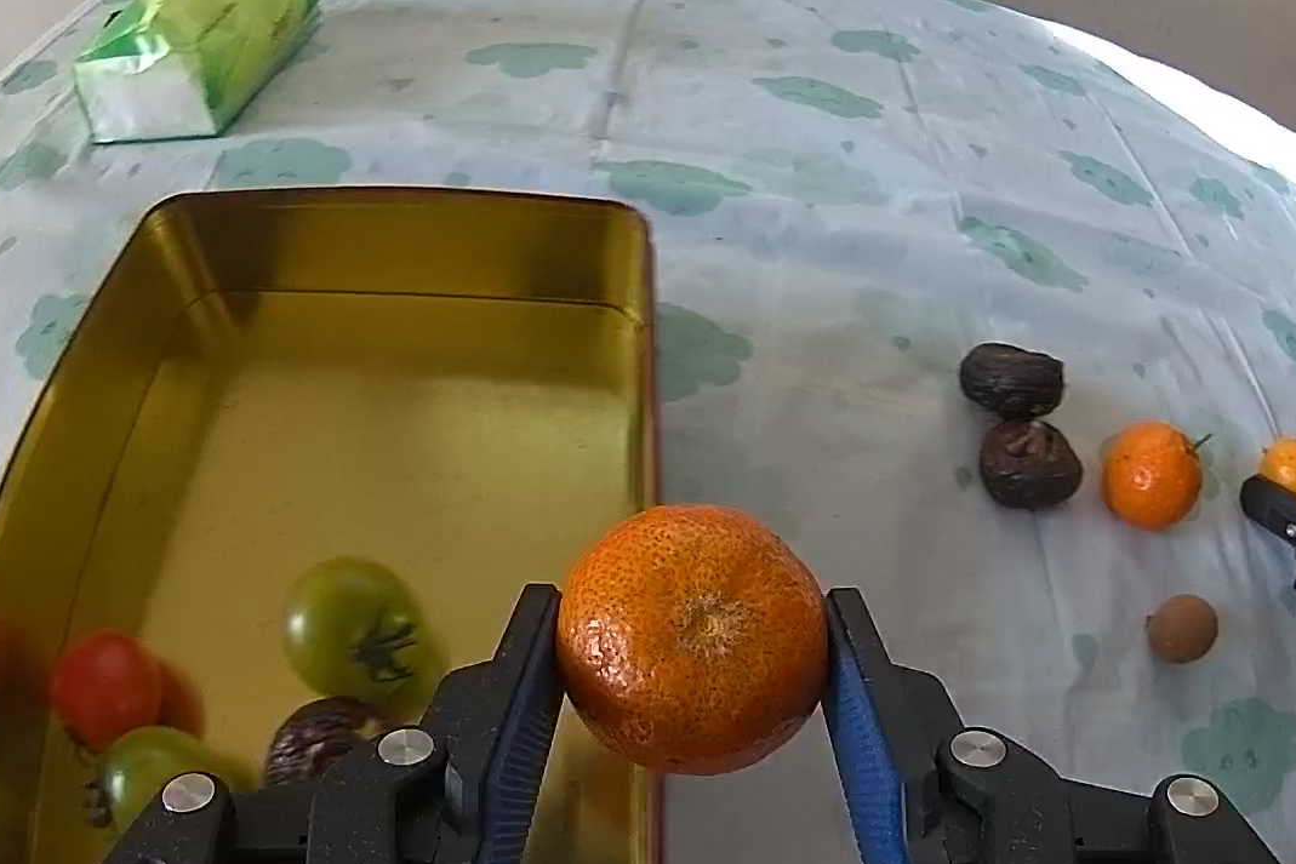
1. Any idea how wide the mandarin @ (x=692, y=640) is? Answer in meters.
0.039 meters
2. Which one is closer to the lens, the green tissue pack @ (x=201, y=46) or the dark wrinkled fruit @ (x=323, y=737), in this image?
The dark wrinkled fruit
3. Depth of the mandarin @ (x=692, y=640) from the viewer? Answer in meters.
0.097 meters
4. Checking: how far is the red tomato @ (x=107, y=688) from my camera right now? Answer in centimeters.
13.4 centimeters
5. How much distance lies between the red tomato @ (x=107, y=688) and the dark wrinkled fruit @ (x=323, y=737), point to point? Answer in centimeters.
6.5 centimeters
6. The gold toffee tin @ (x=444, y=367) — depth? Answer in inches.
9.3 inches
